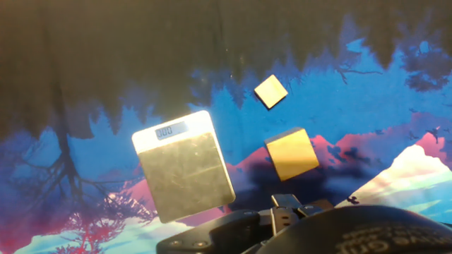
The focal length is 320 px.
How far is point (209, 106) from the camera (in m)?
0.42
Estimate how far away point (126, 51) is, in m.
0.42
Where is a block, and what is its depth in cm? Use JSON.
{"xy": [289, 147], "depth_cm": 37.5}
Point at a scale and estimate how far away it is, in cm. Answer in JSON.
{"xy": [176, 145], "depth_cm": 41.4}
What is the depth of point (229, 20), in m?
0.42
